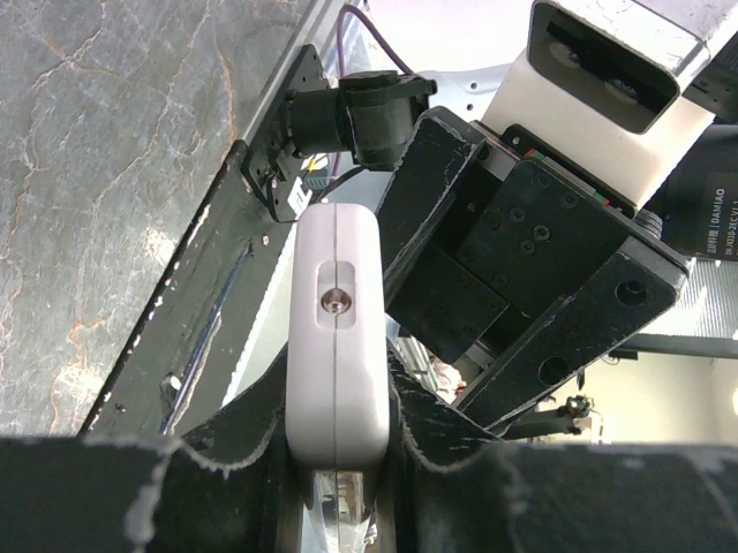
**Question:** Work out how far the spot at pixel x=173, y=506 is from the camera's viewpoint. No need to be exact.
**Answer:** about 0.04 m

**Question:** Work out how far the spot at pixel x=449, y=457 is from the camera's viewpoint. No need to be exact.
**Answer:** about 0.07 m

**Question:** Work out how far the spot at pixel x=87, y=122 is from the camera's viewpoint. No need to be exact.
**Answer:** about 0.30 m

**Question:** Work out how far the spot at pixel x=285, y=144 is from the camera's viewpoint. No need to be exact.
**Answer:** about 0.49 m

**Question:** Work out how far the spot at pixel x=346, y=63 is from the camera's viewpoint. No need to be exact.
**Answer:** about 0.64 m

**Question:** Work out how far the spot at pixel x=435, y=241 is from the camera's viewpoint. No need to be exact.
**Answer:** about 0.19 m

